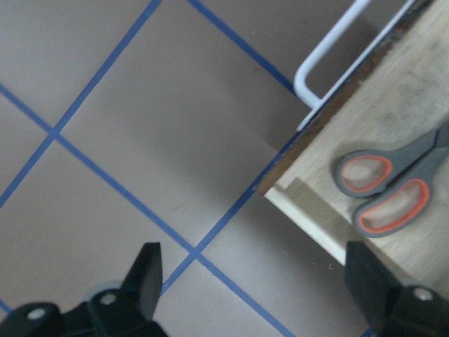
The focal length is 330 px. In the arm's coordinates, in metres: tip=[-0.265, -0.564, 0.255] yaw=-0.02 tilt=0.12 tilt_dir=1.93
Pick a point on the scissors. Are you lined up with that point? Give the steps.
Scissors: pixel (398, 175)
Where the gripper would land: (253, 182)
Gap right in the image ≈ 0.144 m
Gap up in the image ≈ 0.013 m
Image right, in the arm's axes = (cos(yaw), sin(yaw)) = (cos(-0.02), sin(-0.02)) = (1.000, -0.020)
Image up, in the arm's axes = (-sin(yaw), cos(yaw)) = (0.020, 1.000)
Move = gap right × image right + gap up × image up = 0.144 × (1.000, -0.020) + 0.013 × (0.020, 1.000) = (0.144, 0.010) m
Goal = tip + move = (-0.265, -0.564) + (0.144, 0.010) = (-0.121, -0.554) m
Distance to move = √(0.144² + 0.010²) = 0.144 m
Lined up (within 0.02 m)? 0.144 ≥ 0.02, so no
